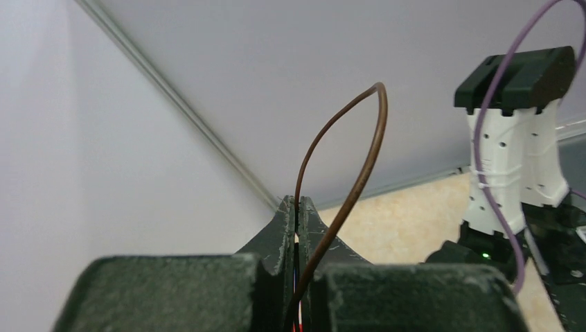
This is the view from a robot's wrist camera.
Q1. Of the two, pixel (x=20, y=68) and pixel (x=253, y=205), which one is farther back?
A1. Pixel (x=253, y=205)

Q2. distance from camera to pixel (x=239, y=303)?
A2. Approximately 1.3 inches

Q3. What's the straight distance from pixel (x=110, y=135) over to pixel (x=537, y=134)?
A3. Approximately 33.2 inches

